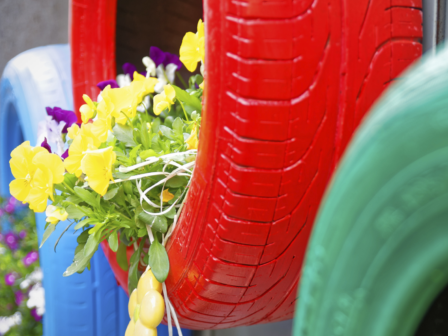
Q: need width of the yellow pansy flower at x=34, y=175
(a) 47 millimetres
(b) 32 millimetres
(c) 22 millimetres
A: a
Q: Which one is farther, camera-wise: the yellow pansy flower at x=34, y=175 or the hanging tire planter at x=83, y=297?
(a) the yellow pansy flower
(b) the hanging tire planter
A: b
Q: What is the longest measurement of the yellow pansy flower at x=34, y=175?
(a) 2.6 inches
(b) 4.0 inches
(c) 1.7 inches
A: a
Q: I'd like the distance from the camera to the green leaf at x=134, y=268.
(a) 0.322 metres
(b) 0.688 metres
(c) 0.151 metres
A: b
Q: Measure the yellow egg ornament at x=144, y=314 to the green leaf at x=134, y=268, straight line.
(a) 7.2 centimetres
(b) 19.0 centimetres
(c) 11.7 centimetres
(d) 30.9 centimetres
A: a
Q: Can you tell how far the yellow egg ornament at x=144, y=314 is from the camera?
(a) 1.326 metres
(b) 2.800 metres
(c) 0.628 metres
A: c
